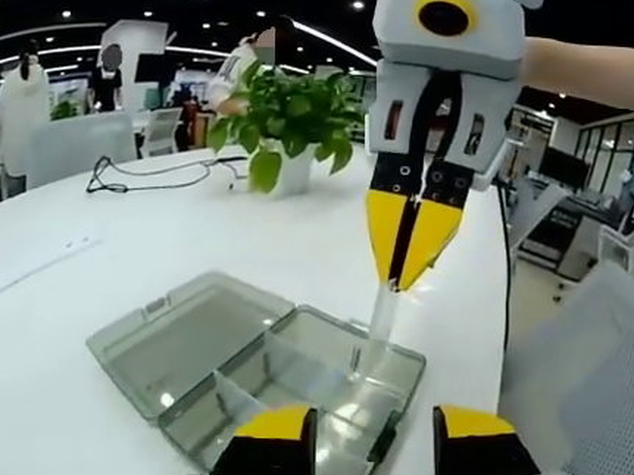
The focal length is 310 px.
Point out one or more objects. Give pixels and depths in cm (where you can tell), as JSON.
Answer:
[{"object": "white mesh chair", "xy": [630, 408]}, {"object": "box", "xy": [402, 359], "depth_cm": 21.4}]

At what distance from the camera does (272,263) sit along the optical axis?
0.41 meters

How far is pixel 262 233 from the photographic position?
1.647 feet

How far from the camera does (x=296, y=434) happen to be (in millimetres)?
80

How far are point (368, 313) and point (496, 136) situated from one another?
0.25 meters

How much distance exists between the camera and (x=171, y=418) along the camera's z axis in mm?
148

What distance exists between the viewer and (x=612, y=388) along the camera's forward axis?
13.7 centimetres

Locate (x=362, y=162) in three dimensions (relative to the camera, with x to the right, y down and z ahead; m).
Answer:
(0.191, -0.331, 1.326)

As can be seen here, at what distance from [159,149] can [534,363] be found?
3.02 m

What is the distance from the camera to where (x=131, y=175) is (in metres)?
0.78

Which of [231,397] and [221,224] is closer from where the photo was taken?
[231,397]

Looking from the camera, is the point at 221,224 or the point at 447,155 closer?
the point at 447,155

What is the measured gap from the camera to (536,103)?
4381mm

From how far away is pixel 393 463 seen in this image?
167 millimetres

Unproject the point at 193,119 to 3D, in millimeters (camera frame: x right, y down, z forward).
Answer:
(-1752, -1635, 3861)

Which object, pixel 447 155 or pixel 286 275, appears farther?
pixel 286 275

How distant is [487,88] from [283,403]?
0.25 metres

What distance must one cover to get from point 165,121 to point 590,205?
4.01m
